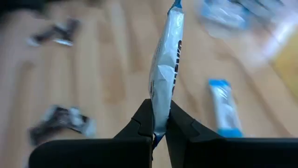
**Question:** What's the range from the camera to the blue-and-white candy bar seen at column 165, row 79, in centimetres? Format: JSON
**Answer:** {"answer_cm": 8.1}

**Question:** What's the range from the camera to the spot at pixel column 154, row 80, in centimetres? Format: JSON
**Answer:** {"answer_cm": 8.3}

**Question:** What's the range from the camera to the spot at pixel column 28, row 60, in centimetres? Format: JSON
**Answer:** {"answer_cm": 31.8}

